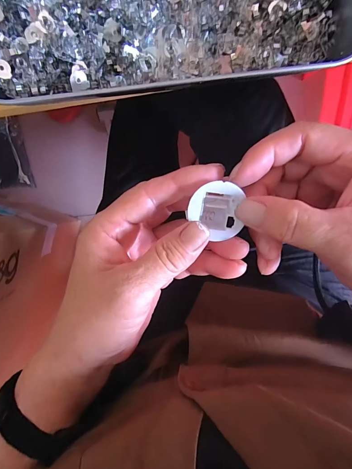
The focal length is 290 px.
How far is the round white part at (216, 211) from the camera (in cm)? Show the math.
Edges: (216, 180), (216, 242)
Physical size ≈ 3.4 cm
Size in pixels = 242 - 180 = 62 px
Depth = focal length * physical size / size in pixels = 290 * 3.4 / 62 = 15.9 cm
